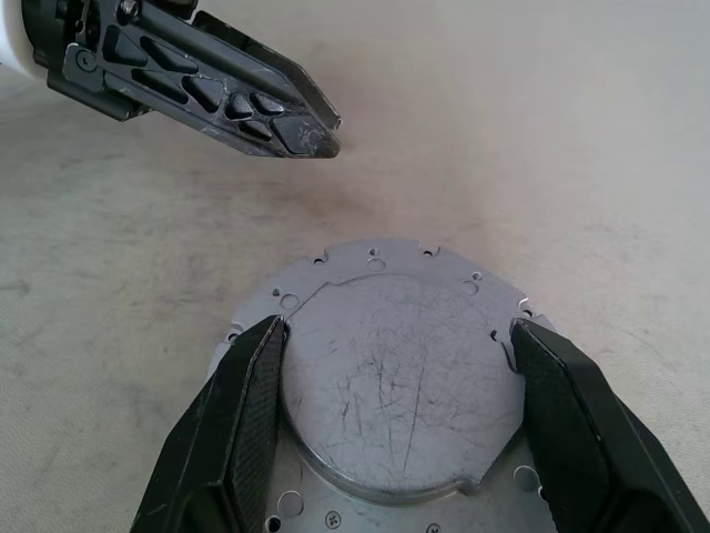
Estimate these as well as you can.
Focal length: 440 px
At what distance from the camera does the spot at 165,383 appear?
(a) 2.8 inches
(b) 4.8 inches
b
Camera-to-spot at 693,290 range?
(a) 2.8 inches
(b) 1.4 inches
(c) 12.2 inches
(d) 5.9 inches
d
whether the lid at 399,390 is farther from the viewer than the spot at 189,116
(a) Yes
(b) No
b
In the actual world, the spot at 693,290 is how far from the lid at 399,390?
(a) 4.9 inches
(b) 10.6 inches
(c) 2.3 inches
a
